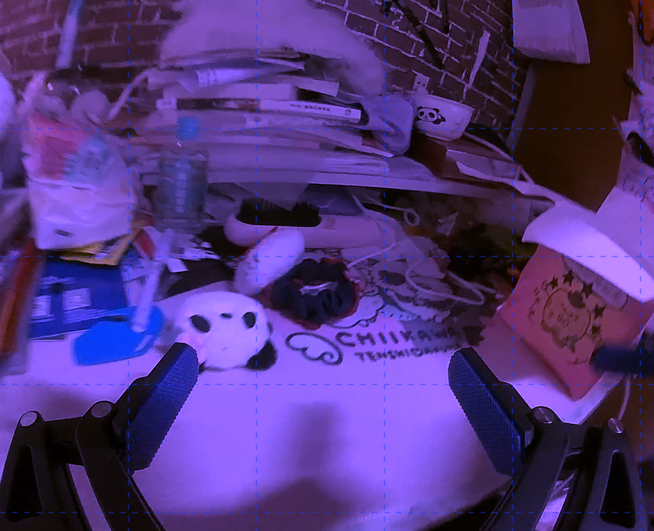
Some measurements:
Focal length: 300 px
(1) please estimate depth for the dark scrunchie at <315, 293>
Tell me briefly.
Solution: Depth: 230 mm.
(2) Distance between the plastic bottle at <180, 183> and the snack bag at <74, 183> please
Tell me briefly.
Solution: approx 107 mm
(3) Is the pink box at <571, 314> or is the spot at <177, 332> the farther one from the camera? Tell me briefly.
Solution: The pink box at <571, 314> is further.
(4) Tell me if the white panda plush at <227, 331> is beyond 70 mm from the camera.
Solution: Yes.
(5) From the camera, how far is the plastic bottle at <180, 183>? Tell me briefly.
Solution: Maybe 260 mm.
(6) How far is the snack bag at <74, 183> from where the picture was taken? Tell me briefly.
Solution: 190 mm or so.
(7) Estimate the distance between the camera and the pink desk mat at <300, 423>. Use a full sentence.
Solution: The camera is 152 mm from the pink desk mat at <300, 423>.
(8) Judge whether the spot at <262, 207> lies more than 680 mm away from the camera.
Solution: No.
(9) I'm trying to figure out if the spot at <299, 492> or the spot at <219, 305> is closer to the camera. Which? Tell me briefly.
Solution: The spot at <299, 492>, I think.
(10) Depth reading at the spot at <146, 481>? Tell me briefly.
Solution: 95 mm or so.
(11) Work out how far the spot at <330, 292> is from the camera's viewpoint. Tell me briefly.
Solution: 219 mm, roughly.
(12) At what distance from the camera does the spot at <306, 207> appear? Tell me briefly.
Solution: Depth: 300 mm.
